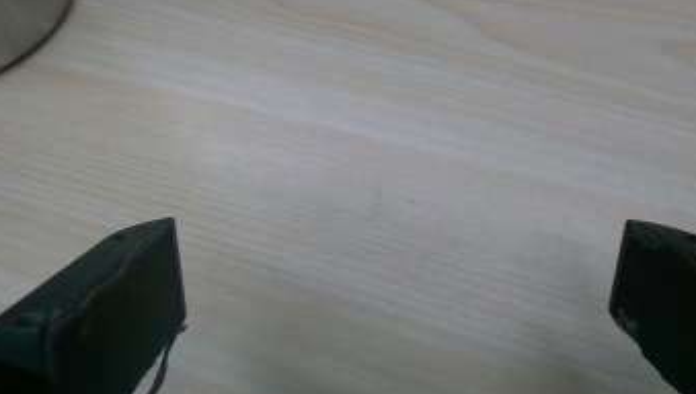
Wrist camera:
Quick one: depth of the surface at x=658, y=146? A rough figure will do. It's roughly 13 cm from the lens.
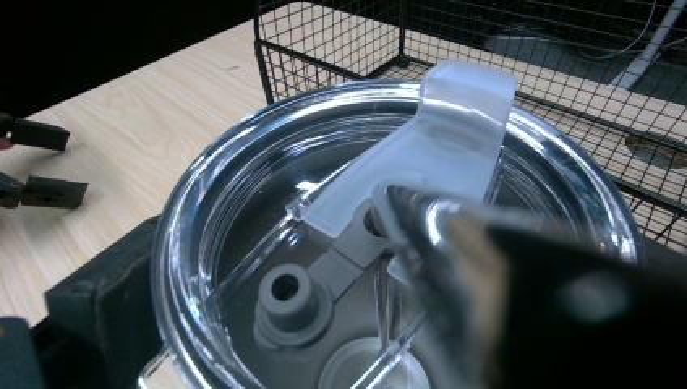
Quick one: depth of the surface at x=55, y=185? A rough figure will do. It's roughly 28 cm from the lens.
